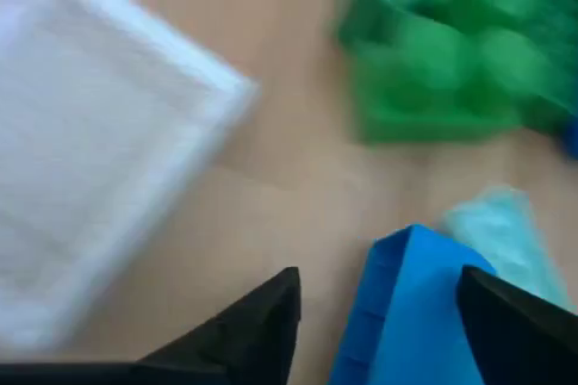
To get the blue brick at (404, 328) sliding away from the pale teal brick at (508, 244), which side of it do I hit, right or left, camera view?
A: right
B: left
A
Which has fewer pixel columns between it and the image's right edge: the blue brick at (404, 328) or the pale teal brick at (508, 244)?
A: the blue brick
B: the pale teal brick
B
